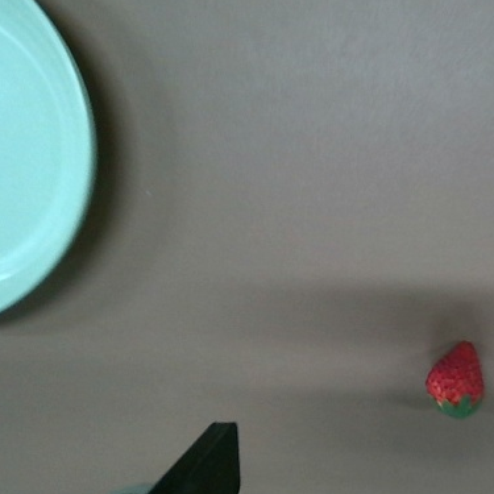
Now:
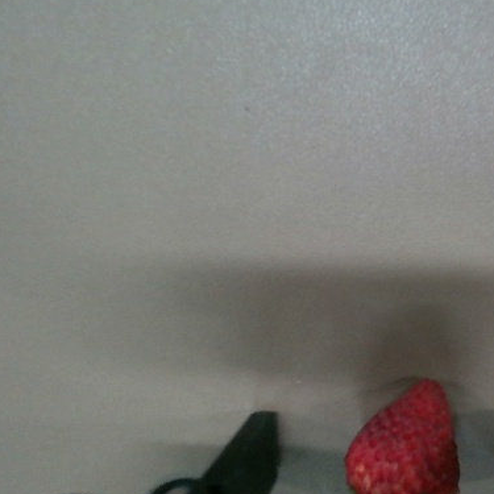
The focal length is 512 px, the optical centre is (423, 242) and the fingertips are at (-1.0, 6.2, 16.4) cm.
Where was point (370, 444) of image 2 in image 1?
[439, 372]
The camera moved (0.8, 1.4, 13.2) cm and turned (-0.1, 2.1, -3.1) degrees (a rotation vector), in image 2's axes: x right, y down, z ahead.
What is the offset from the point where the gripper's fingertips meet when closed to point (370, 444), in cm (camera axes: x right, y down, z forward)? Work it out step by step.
Match in image 1: (439, 372)
Lens distortion: small
Without the rotation = (439, 372) rotated by (0.1, -2.1, 3.1) degrees = (413, 371)
Parallax in y = 371 - 444 = -73 px
Pixels from centre = 371 - 242 = 129 px
Depth = (focal length * move down - pixels from centre * move ahead) / parallax = (512 * 1.4 - 129 * 13.2) / (-73) = (716.8 - 1702.8) / (-73) = -986 / (-73) = 13.5 cm
Right of the camera = (x - centre x) * depth / focal length = (370 - 423) * 13.5 / 512 = -1.4 cm
Down from the camera = (y - centre y) * depth / focal length = (444 - 242) * 13.5 / 512 = 5.3 cm
From the fingertips = (right, down, depth) - fingertips = (-1.4, 5.3, 13.5) - (-1.0, 6.2, 16.4) = (-0.4, -0.9, -2.9) cm
Between the fingers? maybe
